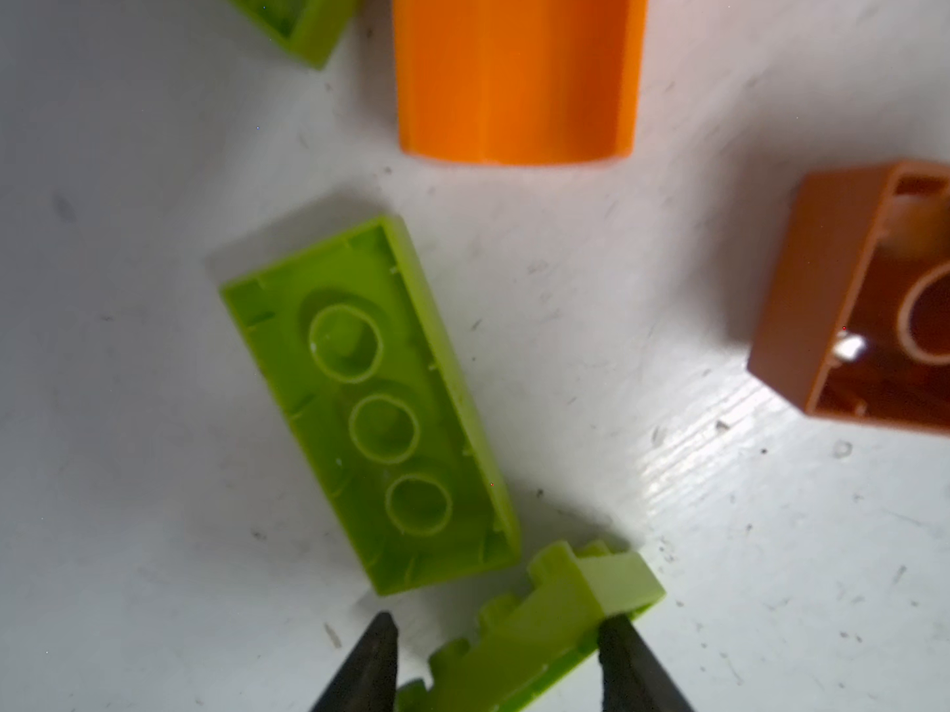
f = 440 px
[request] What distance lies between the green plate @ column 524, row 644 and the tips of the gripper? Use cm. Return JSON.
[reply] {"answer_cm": 2.0}
